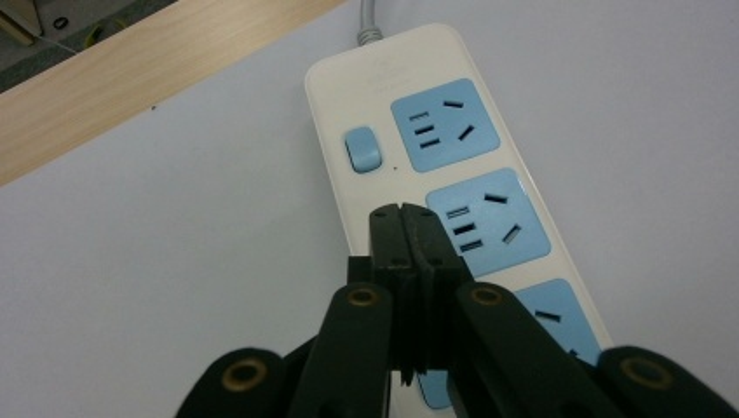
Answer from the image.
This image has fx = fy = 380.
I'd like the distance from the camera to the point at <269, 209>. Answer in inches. 7.0 inches.
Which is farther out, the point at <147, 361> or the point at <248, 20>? The point at <248, 20>.
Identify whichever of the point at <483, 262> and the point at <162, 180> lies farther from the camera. The point at <162, 180>.
